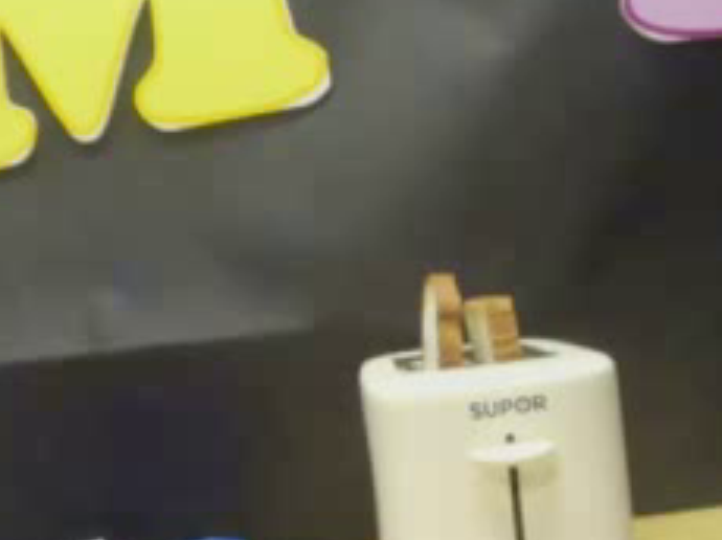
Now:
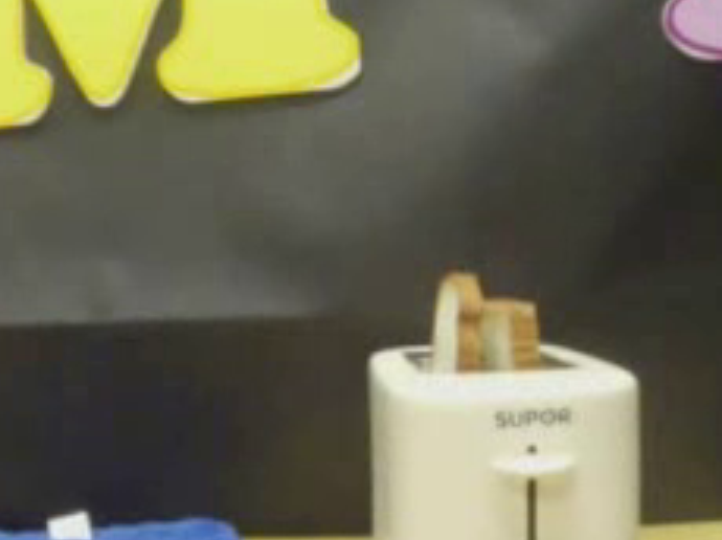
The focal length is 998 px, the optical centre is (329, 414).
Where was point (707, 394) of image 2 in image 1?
[711, 376]
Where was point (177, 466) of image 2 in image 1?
[192, 489]
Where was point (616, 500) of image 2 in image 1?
[603, 484]
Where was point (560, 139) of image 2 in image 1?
[532, 135]
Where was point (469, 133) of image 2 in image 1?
[443, 136]
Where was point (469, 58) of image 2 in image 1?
[436, 62]
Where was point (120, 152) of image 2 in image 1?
[107, 183]
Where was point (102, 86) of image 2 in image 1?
[83, 121]
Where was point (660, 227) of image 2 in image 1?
[642, 213]
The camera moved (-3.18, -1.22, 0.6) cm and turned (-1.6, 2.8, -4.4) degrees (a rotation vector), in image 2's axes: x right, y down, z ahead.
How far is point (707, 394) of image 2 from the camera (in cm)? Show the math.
Same point in image 1: (711, 376)
Lens distortion: too large to triangulate
Estimated depth ~ 66.3 cm
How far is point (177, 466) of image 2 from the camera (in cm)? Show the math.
Same point in image 1: (192, 489)
Lens distortion: too large to triangulate
Estimated depth ~ 72.4 cm
